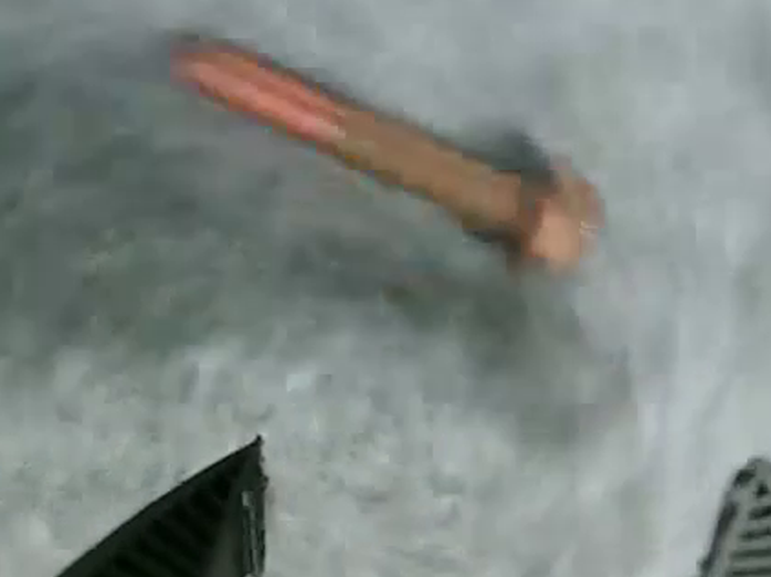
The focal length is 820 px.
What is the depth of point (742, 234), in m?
0.149
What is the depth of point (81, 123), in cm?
14.7
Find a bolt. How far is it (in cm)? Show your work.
Position in the image: (382, 148)
Opposite edges: (203, 94), (598, 232)
Size in pixels = sqrt((598 - 203)^2 + (232 - 94)^2) = 418 px
Actual size: about 7.5 cm
Distance = focal length * actual size / size in pixels = 820 * 7.5 / 418 = 14.7 cm
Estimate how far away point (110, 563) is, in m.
0.101
